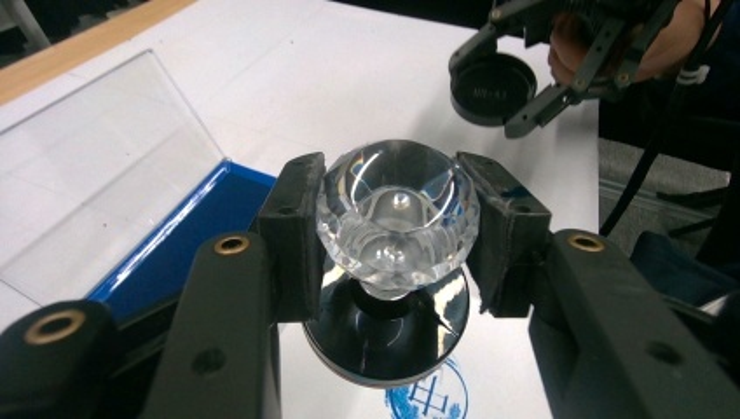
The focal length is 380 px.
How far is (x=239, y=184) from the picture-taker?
264mm

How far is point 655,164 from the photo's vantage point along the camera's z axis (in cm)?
132.4

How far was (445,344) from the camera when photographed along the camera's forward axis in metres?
0.111

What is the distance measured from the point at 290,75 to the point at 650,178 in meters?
1.361

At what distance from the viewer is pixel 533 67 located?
0.416 meters

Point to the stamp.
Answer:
(397, 217)

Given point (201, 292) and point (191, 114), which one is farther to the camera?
point (191, 114)

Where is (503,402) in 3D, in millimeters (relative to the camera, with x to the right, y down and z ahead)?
(68, 99, 193)

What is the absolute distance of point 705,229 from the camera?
1.111 meters

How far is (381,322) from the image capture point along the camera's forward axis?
11.1cm

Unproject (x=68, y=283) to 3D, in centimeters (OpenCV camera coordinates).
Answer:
(-18.0, 4.4, 22.4)

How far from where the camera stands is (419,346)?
10.9cm

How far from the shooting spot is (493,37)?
10.08 inches

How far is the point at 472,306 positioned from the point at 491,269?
0.150 meters

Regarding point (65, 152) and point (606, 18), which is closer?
point (65, 152)

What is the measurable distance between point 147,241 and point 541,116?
0.248m

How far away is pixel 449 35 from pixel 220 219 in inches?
14.11

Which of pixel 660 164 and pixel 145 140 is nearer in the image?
pixel 145 140
